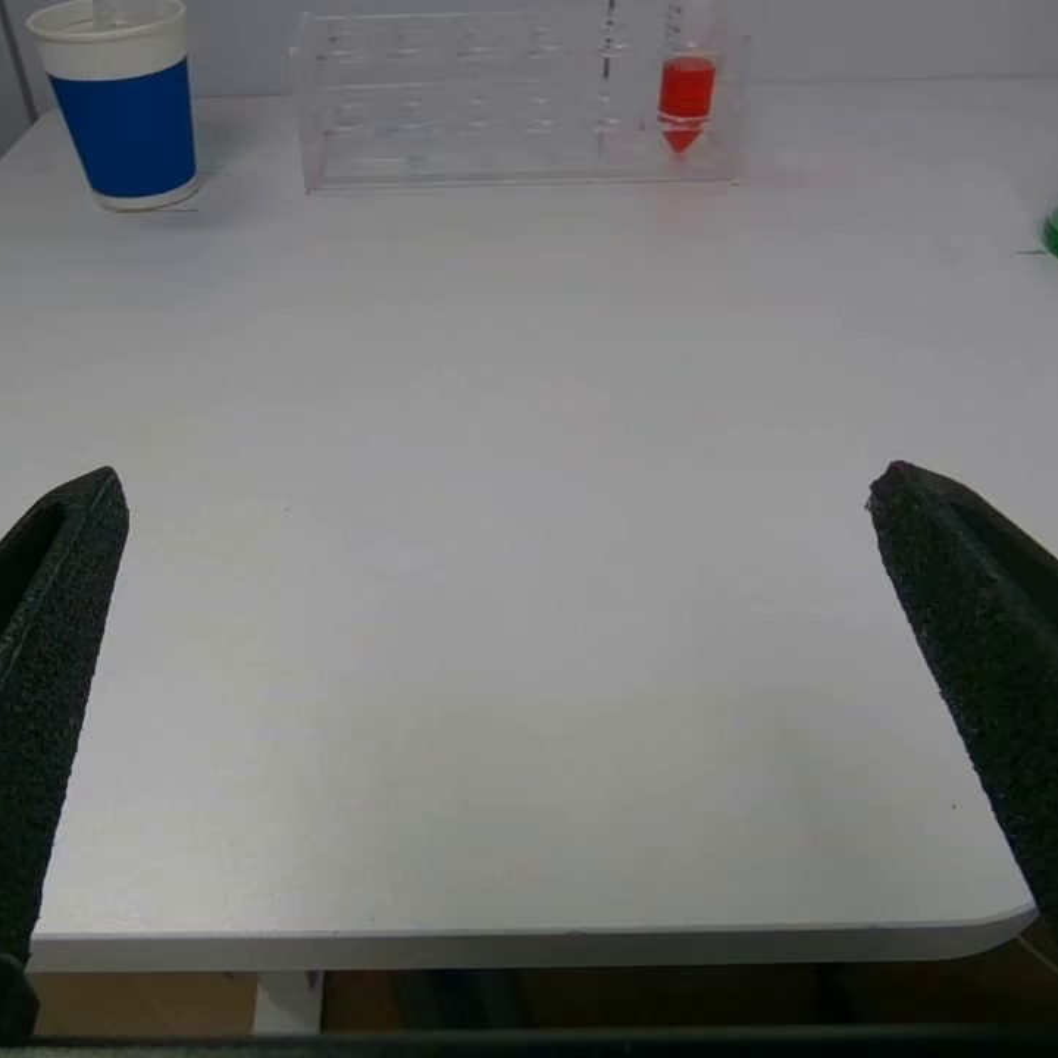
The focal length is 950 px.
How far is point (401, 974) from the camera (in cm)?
23.2
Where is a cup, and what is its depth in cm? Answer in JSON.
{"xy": [115, 60], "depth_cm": 47.5}
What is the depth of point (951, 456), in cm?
33.9
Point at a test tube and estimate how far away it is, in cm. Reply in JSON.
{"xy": [689, 63], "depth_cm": 49.6}
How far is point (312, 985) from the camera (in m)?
0.230
